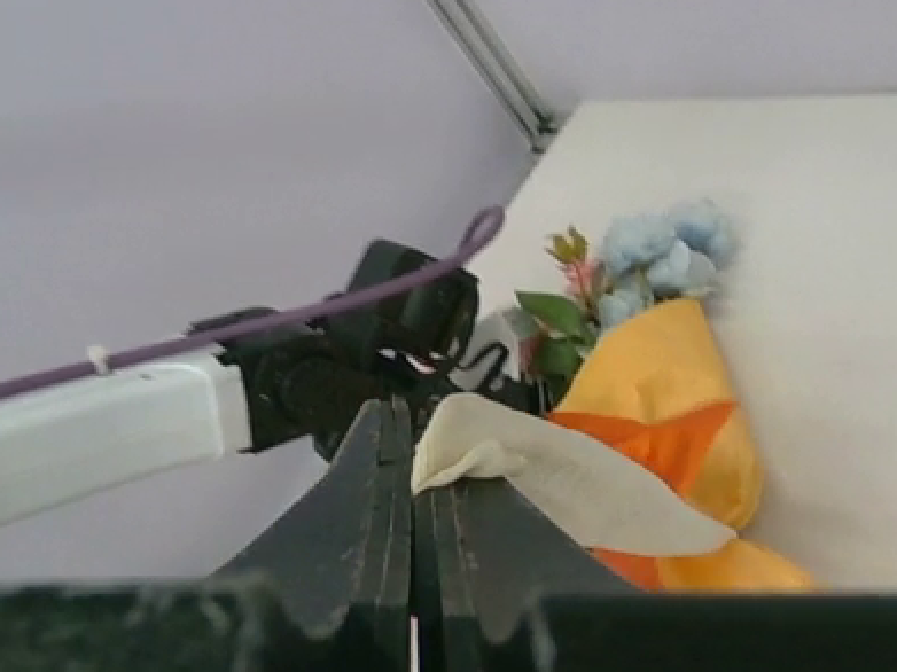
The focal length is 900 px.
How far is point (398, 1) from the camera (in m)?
0.921
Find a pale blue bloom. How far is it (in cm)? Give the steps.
Location: (698, 221)
Opposite edges: (681, 205), (732, 255)
Apparent size = √((732 − 681)² + (255 − 205)²) = 71 px
Real size ≈ 5.5 cm
Distance = focal length × real size ÷ apparent size = 900 × 5.5 ÷ 71 = 69.7 cm
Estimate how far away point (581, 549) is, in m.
0.085
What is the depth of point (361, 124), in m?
0.917
